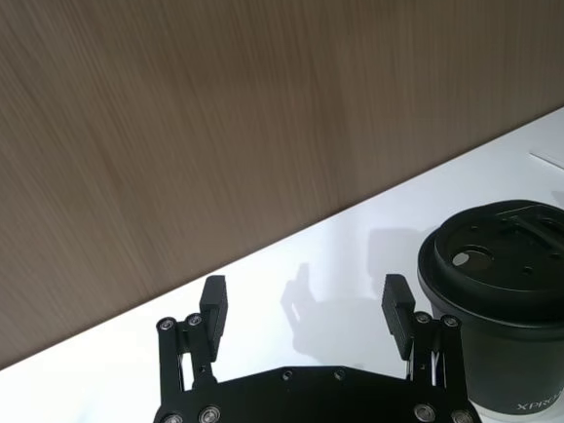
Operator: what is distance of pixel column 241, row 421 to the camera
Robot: 4.2in or so.
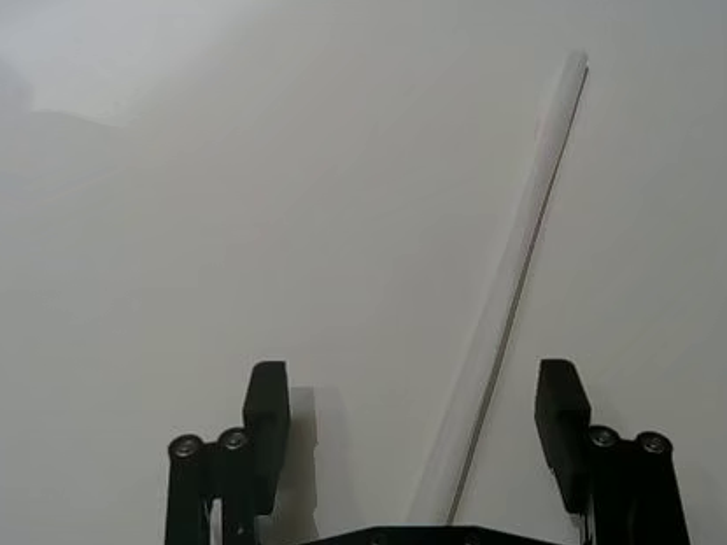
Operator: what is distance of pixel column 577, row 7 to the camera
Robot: 11.6in or so.
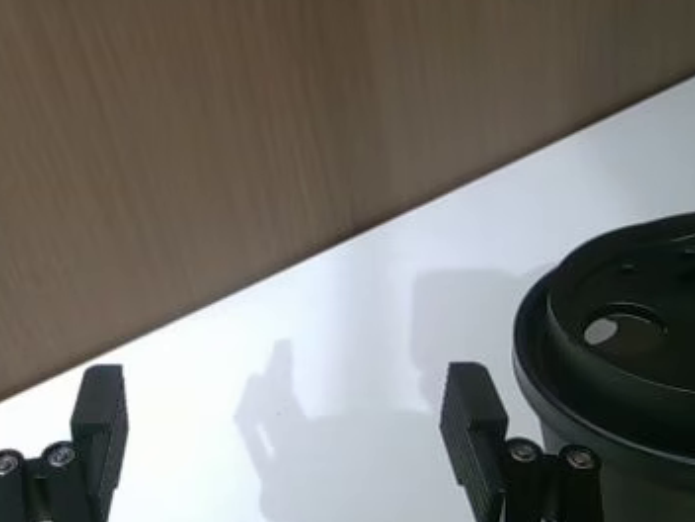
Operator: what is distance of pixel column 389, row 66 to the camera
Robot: 16.7in or so.
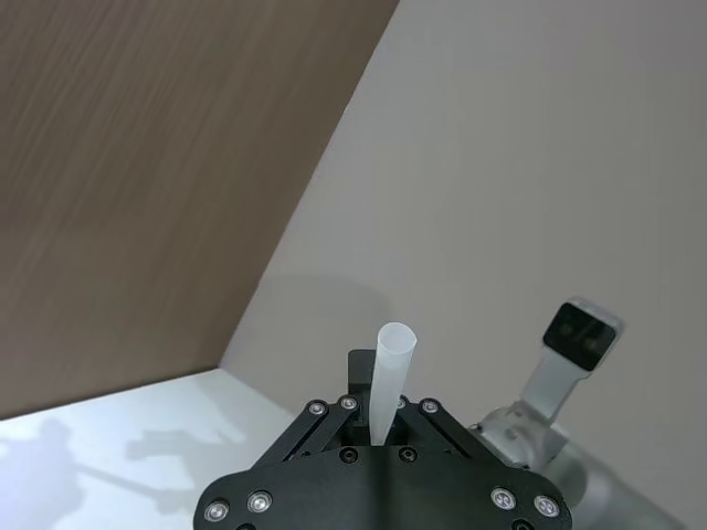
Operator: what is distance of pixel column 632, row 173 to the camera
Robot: 24.1in or so.
